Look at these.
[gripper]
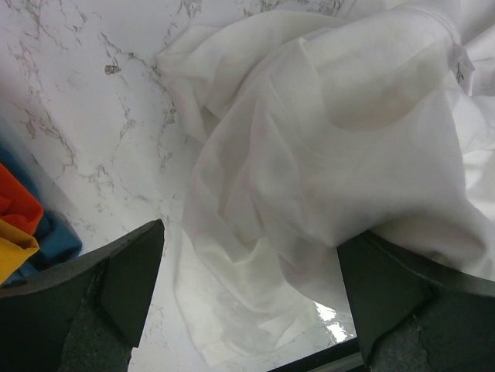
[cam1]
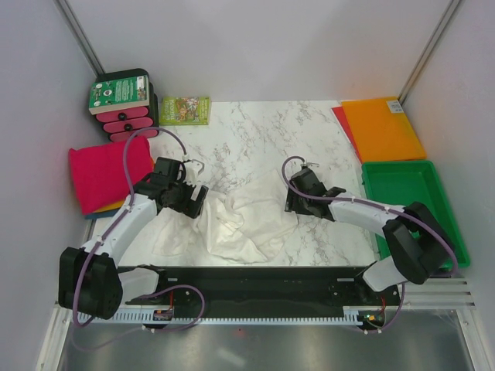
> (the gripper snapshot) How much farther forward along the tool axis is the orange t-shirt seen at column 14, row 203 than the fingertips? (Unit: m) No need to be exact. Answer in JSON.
{"estimate_m": 0.03}
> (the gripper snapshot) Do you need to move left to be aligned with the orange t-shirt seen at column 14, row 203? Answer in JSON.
{"estimate": true}
